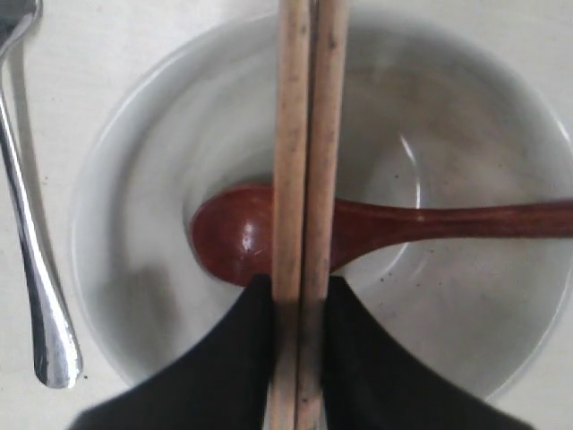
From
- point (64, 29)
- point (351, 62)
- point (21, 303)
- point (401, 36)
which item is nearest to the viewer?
point (401, 36)

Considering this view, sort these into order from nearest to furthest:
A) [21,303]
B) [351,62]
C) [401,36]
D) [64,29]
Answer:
[401,36] < [351,62] < [64,29] < [21,303]

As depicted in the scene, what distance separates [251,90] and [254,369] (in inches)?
3.55

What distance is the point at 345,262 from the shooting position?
138 millimetres

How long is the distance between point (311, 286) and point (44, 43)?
0.388ft

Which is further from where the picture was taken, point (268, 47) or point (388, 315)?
point (388, 315)

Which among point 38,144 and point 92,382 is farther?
point 92,382

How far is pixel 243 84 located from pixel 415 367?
92 millimetres

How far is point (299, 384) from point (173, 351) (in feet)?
0.151

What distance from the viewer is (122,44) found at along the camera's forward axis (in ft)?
0.477

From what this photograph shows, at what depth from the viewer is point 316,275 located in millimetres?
103

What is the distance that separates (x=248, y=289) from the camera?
10.5 cm

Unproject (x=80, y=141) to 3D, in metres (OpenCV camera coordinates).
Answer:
(-0.073, -0.020, 0.157)

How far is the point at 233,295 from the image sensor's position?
0.164m

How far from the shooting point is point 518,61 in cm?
14.6

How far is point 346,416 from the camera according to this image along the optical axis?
0.075 meters

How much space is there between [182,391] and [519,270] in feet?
0.334

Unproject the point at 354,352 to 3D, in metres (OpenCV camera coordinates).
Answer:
(0.012, 0.028, 0.079)

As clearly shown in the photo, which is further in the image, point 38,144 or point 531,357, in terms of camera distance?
point 38,144

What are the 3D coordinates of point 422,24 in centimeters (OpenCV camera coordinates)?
(2.8, -3.6, 9.2)

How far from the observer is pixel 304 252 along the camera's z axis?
0.338 feet

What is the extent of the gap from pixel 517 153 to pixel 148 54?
0.115 m

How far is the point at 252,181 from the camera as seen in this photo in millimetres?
156
